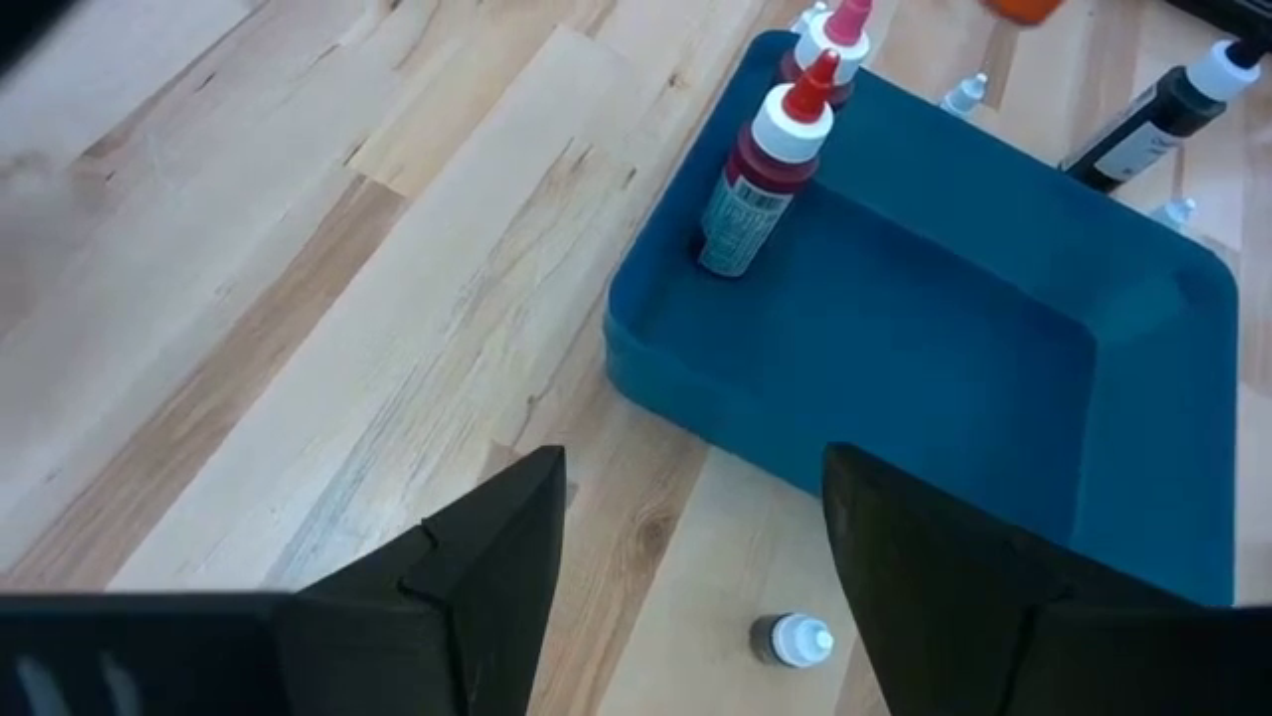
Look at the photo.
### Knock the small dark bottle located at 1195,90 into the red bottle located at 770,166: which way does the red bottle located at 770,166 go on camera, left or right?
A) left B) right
A

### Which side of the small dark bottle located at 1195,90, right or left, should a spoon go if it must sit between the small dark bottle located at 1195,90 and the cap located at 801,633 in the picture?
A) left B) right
A

